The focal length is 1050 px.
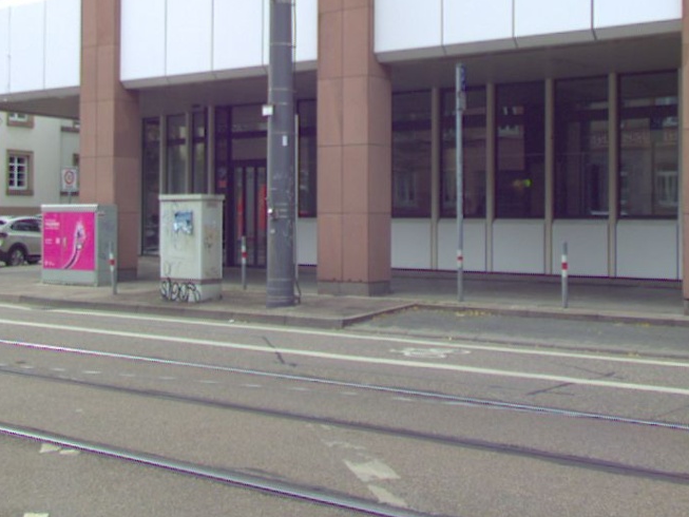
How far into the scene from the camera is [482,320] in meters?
15.0

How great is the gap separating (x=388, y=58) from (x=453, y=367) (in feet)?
24.8

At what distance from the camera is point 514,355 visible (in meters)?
11.9

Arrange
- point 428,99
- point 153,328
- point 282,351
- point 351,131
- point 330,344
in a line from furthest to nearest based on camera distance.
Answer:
point 428,99
point 351,131
point 153,328
point 330,344
point 282,351

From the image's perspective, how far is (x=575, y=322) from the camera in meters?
14.4

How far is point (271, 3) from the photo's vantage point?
18.0 m

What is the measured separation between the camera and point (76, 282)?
19.9 meters

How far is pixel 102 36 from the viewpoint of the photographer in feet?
66.7

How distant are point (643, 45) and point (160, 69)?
8.84 metres

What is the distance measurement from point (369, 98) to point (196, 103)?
727 cm

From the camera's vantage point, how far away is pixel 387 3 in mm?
16594

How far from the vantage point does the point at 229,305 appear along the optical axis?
16504mm

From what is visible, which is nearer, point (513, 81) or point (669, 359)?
point (669, 359)

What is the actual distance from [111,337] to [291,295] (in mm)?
3504

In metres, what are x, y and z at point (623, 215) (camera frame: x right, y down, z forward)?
(4.82, -0.74, 18.59)

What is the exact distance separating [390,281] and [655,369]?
7.00 metres

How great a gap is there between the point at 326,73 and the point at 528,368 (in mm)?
7980

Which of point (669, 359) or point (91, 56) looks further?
point (91, 56)

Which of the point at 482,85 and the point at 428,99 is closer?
the point at 482,85

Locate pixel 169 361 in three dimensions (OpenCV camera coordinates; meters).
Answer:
(-1.77, 1.00, 10.59)

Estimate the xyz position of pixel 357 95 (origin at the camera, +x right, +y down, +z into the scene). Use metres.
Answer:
(0.18, -2.55, 16.81)

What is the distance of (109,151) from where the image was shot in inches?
799

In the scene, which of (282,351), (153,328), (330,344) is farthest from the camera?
(153,328)
